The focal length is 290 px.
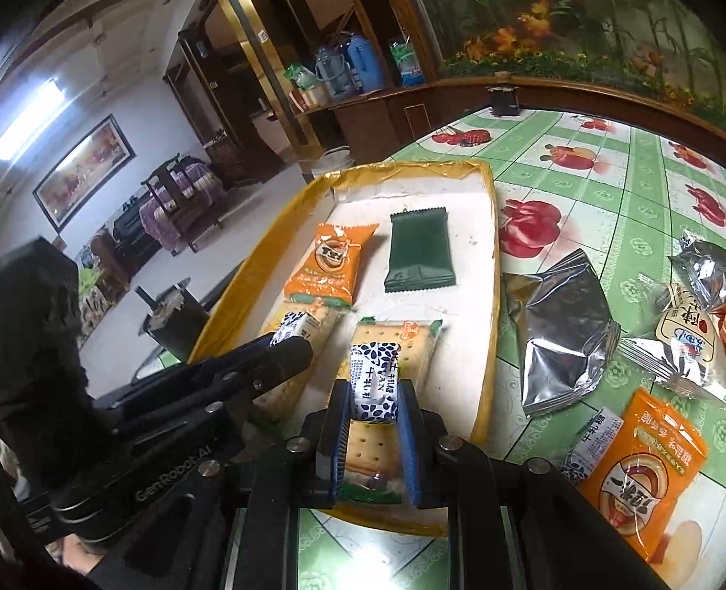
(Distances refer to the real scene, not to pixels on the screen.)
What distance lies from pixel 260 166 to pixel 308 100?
201.1 cm

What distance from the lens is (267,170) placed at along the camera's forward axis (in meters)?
3.42

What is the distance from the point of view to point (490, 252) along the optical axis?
209 mm

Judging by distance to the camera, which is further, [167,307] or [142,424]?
[167,307]

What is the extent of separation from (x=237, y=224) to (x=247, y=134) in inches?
54.41

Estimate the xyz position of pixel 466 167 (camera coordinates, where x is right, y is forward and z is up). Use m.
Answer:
(0.099, 0.255, 0.126)

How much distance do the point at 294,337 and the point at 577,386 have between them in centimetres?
14.7

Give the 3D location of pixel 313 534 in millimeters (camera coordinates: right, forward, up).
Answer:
(-27, 115, -125)

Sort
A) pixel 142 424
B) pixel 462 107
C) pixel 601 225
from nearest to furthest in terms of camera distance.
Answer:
pixel 142 424 → pixel 601 225 → pixel 462 107

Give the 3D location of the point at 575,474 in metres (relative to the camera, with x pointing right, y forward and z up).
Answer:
(0.091, 0.083, -0.075)

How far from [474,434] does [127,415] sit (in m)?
0.17

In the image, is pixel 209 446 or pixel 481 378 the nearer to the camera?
pixel 209 446

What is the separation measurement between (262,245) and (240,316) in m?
0.07

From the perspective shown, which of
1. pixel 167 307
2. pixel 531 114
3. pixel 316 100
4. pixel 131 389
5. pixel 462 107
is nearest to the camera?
pixel 131 389

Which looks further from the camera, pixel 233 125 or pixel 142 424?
pixel 233 125

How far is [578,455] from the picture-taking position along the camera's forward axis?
0.289ft

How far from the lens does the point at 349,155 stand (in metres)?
1.78

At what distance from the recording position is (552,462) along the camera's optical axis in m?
0.10

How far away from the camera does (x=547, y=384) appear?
120mm

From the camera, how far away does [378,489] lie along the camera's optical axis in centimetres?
11.3

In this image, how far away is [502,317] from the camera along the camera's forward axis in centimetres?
16.9

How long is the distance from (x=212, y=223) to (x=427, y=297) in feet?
10.64

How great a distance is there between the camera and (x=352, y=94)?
1382mm
